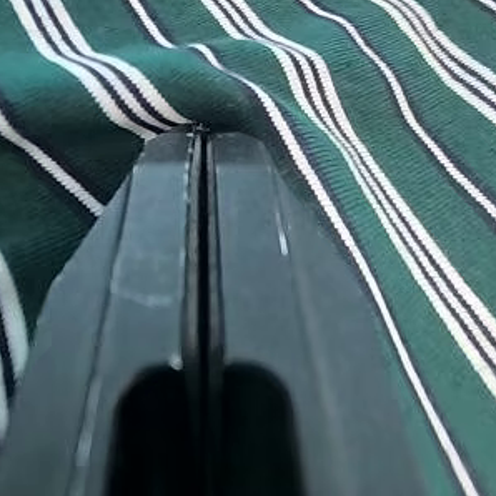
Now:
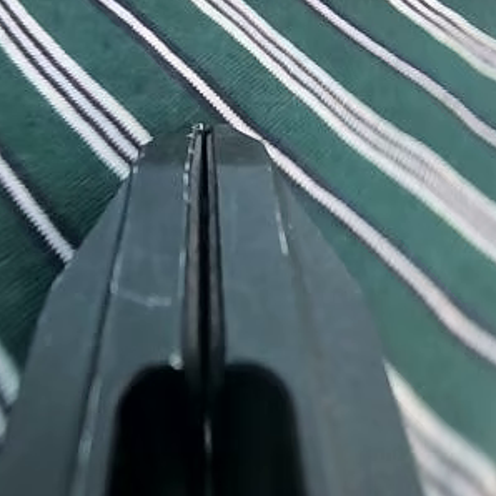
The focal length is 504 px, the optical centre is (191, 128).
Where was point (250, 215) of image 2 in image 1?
on the gripper
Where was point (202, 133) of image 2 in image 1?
on the gripper
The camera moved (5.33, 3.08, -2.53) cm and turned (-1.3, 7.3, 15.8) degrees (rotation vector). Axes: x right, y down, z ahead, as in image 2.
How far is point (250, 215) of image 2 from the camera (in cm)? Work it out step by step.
Match in image 1: it moves with the camera, so can't triangulate
Depth by eye ≈ 6.5 cm
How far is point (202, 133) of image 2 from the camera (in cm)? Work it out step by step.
Match in image 1: it moves with the camera, so can't triangulate
Depth by eye ≈ 8.2 cm
